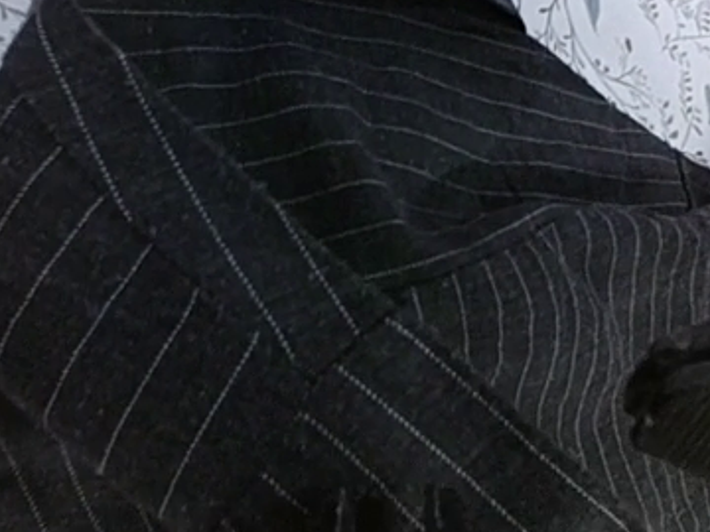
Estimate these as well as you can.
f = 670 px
Q1. Not the pixel distance, the real one: how far is the surface at column 148, row 249 from the surface at column 413, row 138?
A1. around 4.2 inches

Q2. Need the closer of the surface at column 109, row 194 and the surface at column 269, row 138 to the camera.
A2. the surface at column 109, row 194

Q3. Is the surface at column 413, row 138 nearer than 4 inches to the camera or not? Return a boolean.
A3. false

